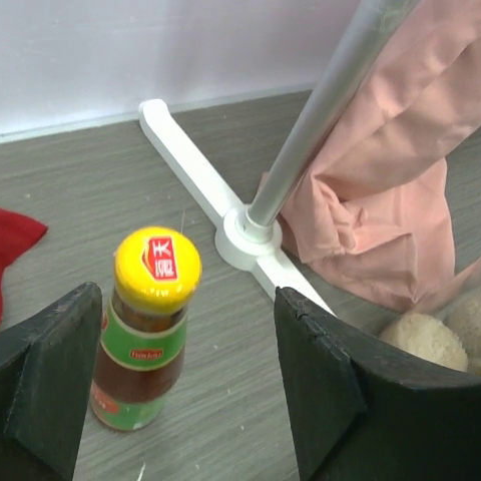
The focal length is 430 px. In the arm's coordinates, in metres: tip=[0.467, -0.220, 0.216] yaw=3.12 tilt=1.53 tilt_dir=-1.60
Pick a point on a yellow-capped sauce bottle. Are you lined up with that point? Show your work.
Yellow-capped sauce bottle: pixel (157, 258)
Spot straight below the gripper: (166, 357)
Gap right in the image ≈ -0.010 m
Gap up in the image ≈ 0.016 m
Image right, in the arm's axes = (cos(yaw), sin(yaw)) = (cos(3.12), sin(3.12)) = (-1.000, 0.022)
Image up, in the arm's axes = (-sin(yaw), cos(yaw)) = (-0.022, -1.000)
Move = gap right × image right + gap up × image up = -0.010 × (-1.000, 0.022) + 0.016 × (-0.022, -1.000) = (0.010, -0.016) m
New position = tip + move = (0.467, -0.220) + (0.010, -0.016) = (0.477, -0.236) m
Length of the move = √(0.010² + (-0.016)²) = 0.019 m
Lined up (within 0.02 m)? 0.019 < 0.02, so yes
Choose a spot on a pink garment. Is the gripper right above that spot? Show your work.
Pink garment: pixel (479, 55)
Spot straight below the gripper: (166, 357)
Gap right in the image ≈ 0.156 m
Gap up in the image ≈ 0.146 m
Image right, in the arm's axes = (cos(yaw), sin(yaw)) = (cos(3.12), sin(3.12)) = (-1.000, 0.022)
Image up, in the arm's axes = (-sin(yaw), cos(yaw)) = (-0.022, -1.000)
Move = gap right × image right + gap up × image up = 0.156 × (-1.000, 0.022) + 0.146 × (-0.022, -1.000) = (-0.159, -0.143) m
New position = tip + move = (0.467, -0.220) + (-0.159, -0.143) = (0.308, -0.363) m
Length of the move = √((-0.159)² + (-0.143)²) = 0.214 m
Lined up (within 0.02 m)? 0.214 ≥ 0.02, so no
